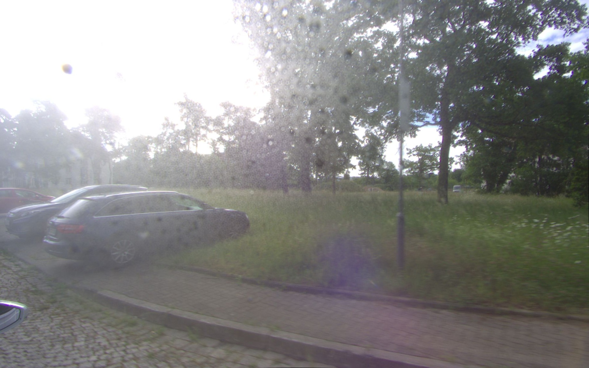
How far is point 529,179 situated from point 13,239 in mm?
43278

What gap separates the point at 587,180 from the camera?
666 inches

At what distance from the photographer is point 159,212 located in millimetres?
6635

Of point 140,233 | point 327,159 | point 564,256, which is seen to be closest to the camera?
point 564,256

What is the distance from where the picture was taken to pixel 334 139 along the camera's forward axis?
3288cm

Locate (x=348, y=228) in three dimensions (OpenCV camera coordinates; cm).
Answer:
(119, 83, 665)

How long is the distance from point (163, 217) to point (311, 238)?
10.7 ft

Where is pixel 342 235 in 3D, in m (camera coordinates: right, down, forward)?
(0.95, 0.89, 6.08)

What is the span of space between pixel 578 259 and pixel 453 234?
1634mm

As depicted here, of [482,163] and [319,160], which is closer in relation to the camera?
[319,160]

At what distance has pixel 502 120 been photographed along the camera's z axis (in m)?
19.7

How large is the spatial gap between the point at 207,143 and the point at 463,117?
57803 millimetres

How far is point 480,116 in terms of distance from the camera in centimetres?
1891

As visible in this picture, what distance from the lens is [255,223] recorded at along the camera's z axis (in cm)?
966

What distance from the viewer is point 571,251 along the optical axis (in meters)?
4.73

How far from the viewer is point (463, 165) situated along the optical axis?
135ft

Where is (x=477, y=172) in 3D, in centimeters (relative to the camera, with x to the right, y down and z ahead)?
(2398, -215, 3952)

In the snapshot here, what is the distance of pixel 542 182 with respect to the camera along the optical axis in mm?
35369

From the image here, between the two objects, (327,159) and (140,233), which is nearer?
(140,233)

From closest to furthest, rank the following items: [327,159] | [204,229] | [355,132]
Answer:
1. [204,229]
2. [355,132]
3. [327,159]

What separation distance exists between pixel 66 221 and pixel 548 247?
8264 millimetres

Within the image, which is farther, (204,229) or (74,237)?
(204,229)

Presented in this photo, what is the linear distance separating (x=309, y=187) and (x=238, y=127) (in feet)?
109
